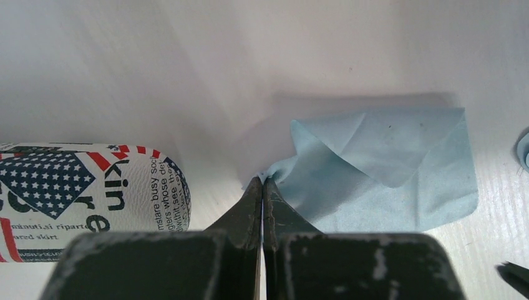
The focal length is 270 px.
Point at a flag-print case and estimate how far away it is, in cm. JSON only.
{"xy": [81, 199], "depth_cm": 11.5}
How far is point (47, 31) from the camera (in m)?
0.126
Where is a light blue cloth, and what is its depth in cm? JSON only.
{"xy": [386, 168], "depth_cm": 14.7}
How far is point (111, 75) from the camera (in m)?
0.134
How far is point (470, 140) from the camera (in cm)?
15.2
